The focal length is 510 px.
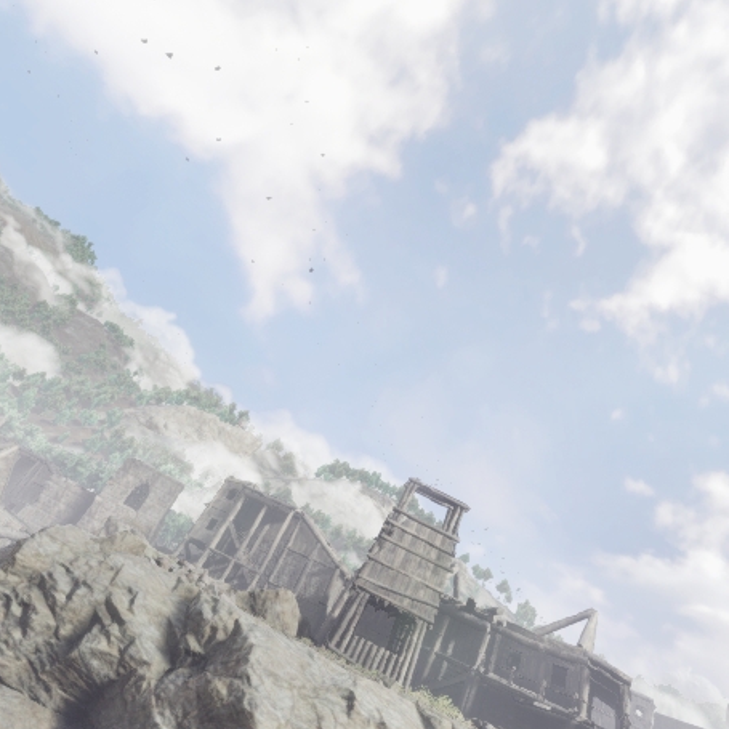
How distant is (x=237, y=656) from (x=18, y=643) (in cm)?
556

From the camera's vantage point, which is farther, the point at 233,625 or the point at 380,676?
the point at 380,676

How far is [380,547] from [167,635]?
34.0 ft

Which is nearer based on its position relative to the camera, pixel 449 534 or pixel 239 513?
pixel 449 534

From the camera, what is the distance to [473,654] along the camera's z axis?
26755mm

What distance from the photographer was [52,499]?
5150 cm

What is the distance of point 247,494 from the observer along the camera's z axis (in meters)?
42.9

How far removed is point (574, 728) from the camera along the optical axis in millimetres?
21320

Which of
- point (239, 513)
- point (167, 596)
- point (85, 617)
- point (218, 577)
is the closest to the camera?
point (85, 617)

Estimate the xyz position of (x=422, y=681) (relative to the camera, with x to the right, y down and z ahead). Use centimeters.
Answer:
(302, 1630, 2475)

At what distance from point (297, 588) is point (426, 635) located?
1443 cm

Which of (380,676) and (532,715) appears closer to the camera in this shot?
(380,676)

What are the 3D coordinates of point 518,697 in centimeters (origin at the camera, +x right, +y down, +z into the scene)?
(727, 1581, 2244)

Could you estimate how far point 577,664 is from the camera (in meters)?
24.6

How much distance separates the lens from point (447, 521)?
26.3 metres

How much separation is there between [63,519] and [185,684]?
46.2m

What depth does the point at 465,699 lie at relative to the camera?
23.5m

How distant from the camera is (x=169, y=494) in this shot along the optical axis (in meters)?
52.8

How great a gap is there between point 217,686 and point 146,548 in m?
8.44

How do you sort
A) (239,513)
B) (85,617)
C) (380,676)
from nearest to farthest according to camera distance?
(85,617) → (380,676) → (239,513)

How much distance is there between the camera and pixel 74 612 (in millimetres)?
14087

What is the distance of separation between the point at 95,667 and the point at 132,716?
5.92ft

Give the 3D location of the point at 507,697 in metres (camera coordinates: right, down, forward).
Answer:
(7.44, 17.43, 24.79)
